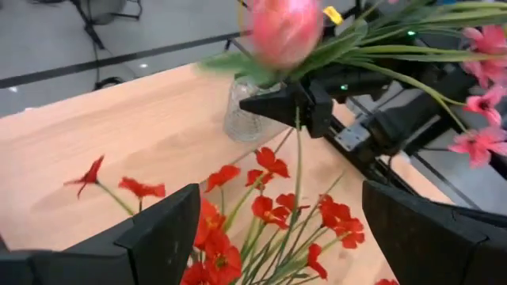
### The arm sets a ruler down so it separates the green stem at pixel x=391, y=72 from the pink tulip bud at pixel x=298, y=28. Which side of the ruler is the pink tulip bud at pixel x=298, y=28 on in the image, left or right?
left

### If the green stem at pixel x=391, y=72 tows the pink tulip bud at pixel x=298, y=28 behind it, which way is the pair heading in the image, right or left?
right

